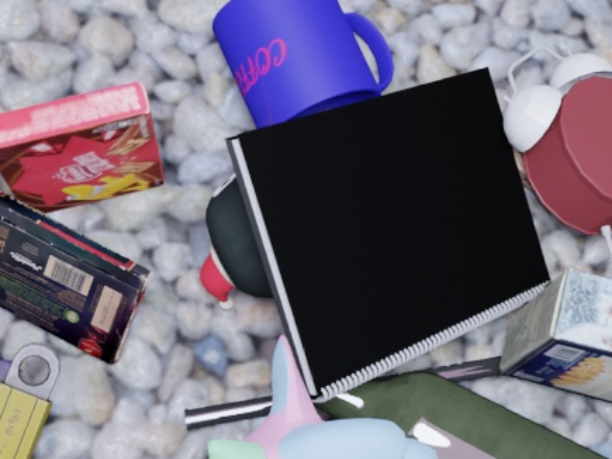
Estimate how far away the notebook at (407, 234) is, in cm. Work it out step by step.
Endpoints: (350, 103), (424, 353)
True size ≈ 15.2 cm
Size in pixels = √((424 − 350)² + (353 − 103)²) = 261 px
Focal length ≈ 1290 px
Distance from the camera = focal length × true size / size in pixels = 1290 × 15.2 / 261 = 75.1 cm
